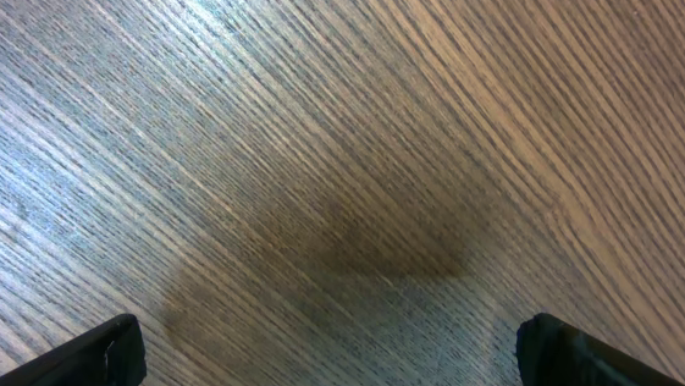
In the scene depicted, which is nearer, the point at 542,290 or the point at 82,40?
the point at 82,40

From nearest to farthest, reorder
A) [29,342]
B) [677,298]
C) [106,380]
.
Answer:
[106,380], [29,342], [677,298]

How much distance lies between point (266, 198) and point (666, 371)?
0.139 meters

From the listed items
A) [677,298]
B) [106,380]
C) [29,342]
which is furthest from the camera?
[677,298]

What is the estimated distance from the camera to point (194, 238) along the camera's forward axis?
0.340 ft

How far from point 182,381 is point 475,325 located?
0.086 m

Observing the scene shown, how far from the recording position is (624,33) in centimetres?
11.0

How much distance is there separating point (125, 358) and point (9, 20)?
83 mm

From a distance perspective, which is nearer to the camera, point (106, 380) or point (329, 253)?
point (106, 380)

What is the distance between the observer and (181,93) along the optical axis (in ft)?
0.322

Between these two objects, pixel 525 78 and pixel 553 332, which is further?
pixel 525 78

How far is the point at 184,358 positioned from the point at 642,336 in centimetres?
14.0

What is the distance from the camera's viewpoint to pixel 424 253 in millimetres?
112

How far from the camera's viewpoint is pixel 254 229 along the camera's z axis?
0.105 m

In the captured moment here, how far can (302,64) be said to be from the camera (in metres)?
0.101

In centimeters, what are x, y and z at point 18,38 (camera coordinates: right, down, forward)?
(-7.6, -3.6, 9.2)

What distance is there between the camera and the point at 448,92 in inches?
4.20

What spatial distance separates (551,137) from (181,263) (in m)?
0.107

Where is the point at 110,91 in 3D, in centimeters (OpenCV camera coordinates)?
(-5.7, -2.5, 9.6)

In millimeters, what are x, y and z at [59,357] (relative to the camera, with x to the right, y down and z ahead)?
(-51, 29, 69)

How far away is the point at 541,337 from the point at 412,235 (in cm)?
4.0

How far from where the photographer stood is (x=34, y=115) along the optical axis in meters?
0.095

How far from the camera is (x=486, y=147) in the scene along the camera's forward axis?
11.0cm
